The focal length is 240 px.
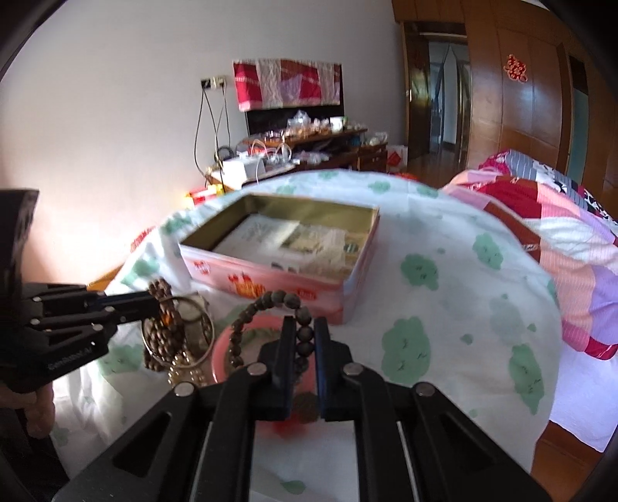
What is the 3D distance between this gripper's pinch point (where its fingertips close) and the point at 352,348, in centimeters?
7.3

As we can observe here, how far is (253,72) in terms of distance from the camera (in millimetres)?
1098

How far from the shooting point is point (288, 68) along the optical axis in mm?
1220

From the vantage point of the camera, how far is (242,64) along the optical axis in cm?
102.1

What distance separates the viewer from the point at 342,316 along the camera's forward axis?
0.635ft

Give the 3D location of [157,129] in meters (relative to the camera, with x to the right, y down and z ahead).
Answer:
(-0.886, -0.820, 1.086)

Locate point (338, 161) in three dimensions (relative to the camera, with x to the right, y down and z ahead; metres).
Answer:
(0.267, -0.726, 1.578)

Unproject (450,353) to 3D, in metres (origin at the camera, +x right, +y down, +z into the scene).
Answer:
(0.123, 0.075, 0.157)

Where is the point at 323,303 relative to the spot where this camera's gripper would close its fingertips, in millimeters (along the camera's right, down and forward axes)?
(17, -4, 62)

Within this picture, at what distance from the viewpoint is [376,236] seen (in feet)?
0.873

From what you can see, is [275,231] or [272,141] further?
[272,141]

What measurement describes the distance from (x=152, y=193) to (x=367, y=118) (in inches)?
83.83

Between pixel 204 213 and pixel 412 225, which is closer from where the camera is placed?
pixel 412 225

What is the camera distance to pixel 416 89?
232.6cm

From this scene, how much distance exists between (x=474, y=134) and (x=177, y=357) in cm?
330.3

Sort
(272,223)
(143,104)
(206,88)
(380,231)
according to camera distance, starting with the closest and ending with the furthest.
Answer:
(380,231), (272,223), (143,104), (206,88)

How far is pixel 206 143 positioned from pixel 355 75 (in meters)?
1.581

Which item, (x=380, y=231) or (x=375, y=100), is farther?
(x=375, y=100)

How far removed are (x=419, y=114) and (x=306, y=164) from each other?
2.596 metres

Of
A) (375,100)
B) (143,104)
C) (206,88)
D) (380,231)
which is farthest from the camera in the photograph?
(375,100)

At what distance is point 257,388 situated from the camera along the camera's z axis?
0.229 ft

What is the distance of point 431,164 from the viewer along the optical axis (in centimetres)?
284.9

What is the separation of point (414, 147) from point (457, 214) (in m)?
3.272

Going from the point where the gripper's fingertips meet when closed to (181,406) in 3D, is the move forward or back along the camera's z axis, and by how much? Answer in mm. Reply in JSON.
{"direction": "back", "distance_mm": 74}

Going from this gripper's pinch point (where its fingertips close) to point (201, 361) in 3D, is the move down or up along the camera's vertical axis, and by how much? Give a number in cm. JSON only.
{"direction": "down", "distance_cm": 4.2}

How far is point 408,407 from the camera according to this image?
2.38 inches

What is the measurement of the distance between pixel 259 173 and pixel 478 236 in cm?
110.6
